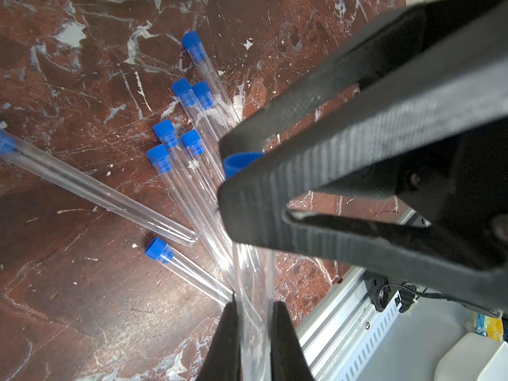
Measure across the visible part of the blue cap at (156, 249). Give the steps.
Actual size ≈ 2.2 cm
Edges: (149, 244), (171, 259)
Apparent size = √((171 − 149)² + (259 − 244)²) = 27 px
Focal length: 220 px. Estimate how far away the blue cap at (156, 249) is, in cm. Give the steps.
Depth = focal length × actual size ÷ apparent size = 220 × 2.2 ÷ 27 = 17.9 cm
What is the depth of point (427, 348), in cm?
44.2
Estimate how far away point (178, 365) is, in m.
0.20
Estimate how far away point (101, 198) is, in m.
0.17
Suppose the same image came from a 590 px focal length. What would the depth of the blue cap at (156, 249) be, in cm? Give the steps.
Depth = focal length × actual size ÷ apparent size = 590 × 2.2 ÷ 27 = 48.1 cm
